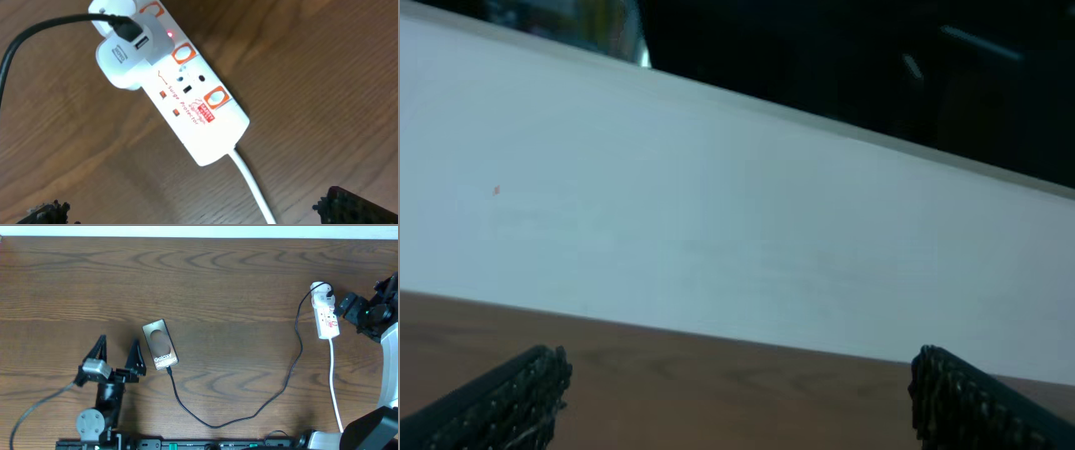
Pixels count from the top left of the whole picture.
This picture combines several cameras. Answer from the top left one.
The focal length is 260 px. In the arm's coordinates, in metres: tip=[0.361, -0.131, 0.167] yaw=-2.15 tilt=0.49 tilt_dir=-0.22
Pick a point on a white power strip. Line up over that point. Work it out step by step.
White power strip: at (191, 109)
Spot straight below the gripper: (217, 163)
Gap right in the image ≈ -0.023 m
Gap up in the image ≈ 0.054 m
Image right, in the arm's axes = (cos(yaw), sin(yaw)) = (cos(-2.15), sin(-2.15)) = (-0.547, -0.837)
Image up, in the arm's axes = (-sin(yaw), cos(yaw)) = (0.837, -0.547)
Move = gap right * image right + gap up * image up = -0.023 * (-0.547, -0.837) + 0.054 * (0.837, -0.547) = (0.058, -0.010) m
Goal = tip + move = (0.361, -0.131) + (0.058, -0.010) = (0.419, -0.141) m
Distance to move = sqrt(0.058^2 + (-0.010)^2) = 0.059 m
Lined up before moving (within 0.02 m)? 0.059 >= 0.02, so no
